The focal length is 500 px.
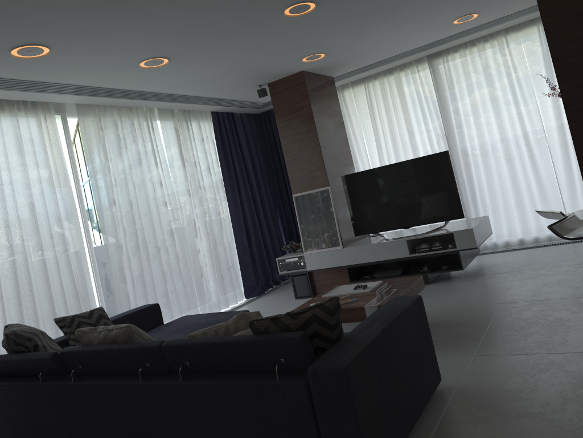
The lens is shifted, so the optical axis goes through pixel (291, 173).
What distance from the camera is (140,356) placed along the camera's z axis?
2530 millimetres

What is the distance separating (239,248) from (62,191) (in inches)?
102

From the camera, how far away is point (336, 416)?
1891 millimetres

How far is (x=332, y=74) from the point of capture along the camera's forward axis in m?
6.23

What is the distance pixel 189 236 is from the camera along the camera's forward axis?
19.8 feet

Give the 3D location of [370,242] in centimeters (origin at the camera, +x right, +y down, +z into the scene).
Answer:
(87, 75, 558)

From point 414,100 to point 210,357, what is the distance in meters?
5.06

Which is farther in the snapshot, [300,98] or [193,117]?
[193,117]

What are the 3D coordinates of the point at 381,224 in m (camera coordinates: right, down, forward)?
(0.99, 0.55, 5.51)

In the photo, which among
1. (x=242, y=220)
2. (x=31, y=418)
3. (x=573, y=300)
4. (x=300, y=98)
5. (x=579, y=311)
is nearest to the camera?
(x=31, y=418)

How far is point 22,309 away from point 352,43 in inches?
152

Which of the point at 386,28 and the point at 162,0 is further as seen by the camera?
the point at 386,28

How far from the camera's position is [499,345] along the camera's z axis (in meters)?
3.07

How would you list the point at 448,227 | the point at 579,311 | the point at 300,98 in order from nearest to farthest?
the point at 579,311
the point at 448,227
the point at 300,98

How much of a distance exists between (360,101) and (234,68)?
97.9 inches

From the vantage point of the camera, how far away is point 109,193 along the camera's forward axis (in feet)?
16.8

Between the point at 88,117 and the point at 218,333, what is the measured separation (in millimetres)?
3487

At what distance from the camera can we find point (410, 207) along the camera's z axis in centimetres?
533

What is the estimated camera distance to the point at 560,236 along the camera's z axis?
2.66 meters

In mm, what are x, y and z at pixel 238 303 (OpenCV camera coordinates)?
(-688, 1672, 6495)

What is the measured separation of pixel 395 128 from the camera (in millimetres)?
6775

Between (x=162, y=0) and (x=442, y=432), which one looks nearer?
(x=442, y=432)

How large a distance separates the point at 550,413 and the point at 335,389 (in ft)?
3.36
